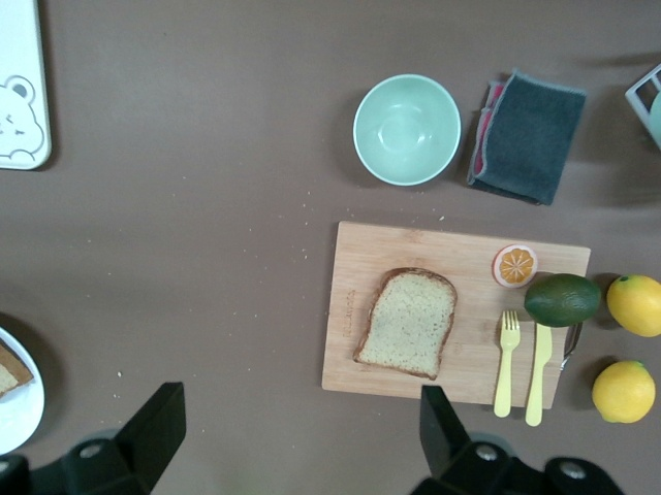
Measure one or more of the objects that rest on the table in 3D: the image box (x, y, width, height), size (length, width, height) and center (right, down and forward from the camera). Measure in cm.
- dark teal cloth: [468, 71, 119, 134]; [13.8, 11.3, 3.6]; [23.3, -13.0, 47.7] cm
- mint green bowl: [353, 74, 108, 112]; [11.9, 11.5, 5.1]; [8.6, -13.6, 47.0] cm
- yellow lemon: [592, 361, 64, 62]; [8.4, 5.5, 6.0]; [38.6, 18.8, 53.2] cm

